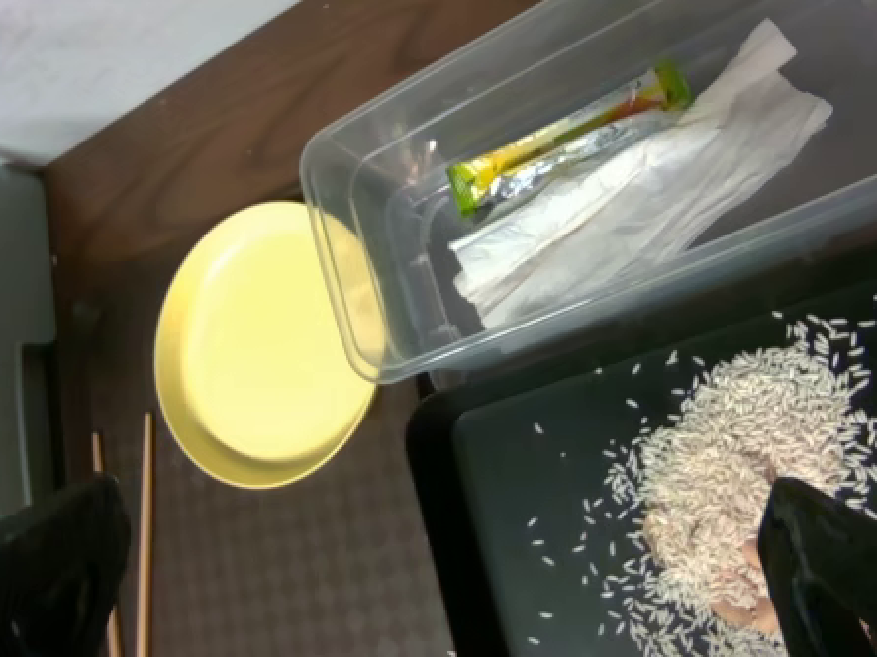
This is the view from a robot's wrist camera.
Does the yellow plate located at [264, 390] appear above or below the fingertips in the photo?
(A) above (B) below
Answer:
A
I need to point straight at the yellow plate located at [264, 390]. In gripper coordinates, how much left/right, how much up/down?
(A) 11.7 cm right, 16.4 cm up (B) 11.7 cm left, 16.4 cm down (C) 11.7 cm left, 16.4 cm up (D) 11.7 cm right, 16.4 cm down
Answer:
B
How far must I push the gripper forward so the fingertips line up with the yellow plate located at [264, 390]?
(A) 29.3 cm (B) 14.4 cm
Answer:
A
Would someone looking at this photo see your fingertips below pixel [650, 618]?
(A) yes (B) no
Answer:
B
